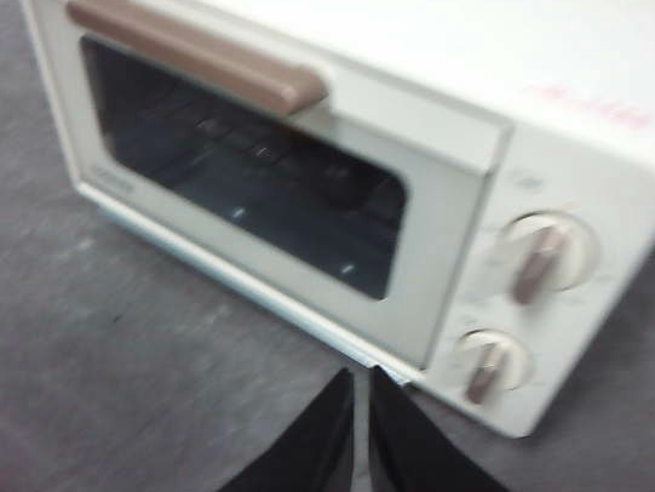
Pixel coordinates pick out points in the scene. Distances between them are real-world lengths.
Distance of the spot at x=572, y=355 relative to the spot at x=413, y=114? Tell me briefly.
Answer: Roughly 130 millimetres in a straight line.
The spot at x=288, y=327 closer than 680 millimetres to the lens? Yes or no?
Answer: Yes
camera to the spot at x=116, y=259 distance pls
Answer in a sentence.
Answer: It's about 417 millimetres away.
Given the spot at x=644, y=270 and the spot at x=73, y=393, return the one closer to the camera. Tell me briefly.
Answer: the spot at x=73, y=393
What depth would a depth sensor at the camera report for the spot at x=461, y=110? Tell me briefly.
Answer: Approximately 208 millimetres.
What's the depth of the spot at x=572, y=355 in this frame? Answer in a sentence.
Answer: It's 242 millimetres away.
